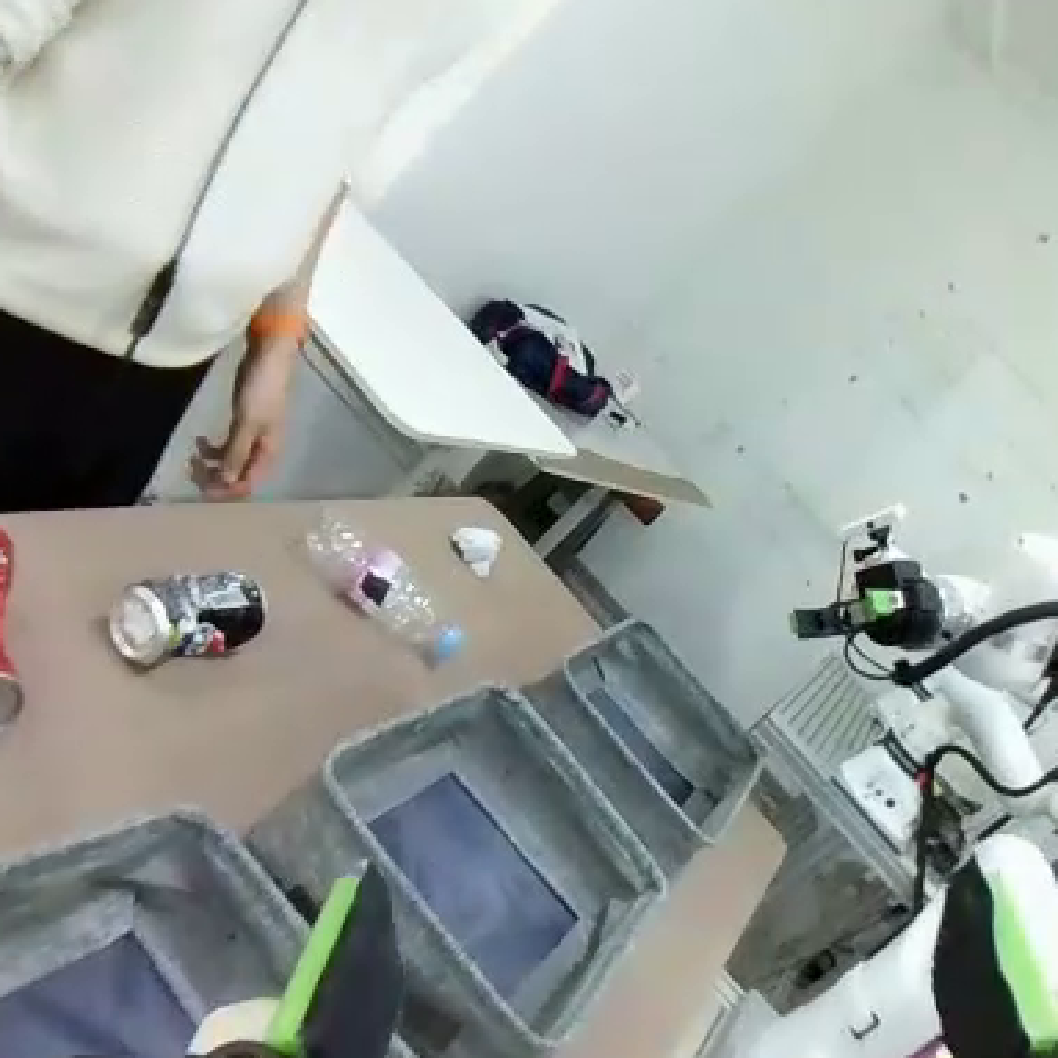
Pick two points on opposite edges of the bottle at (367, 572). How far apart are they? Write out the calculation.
Physical size ≈ 17.9 cm
Opposite edges: (312, 530), (461, 645)
Size in pixels = √((461 - 312)² + (645 - 530)²) = 188 px
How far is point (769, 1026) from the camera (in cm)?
111.0
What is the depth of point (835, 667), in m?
2.930
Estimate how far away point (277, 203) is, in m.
0.698
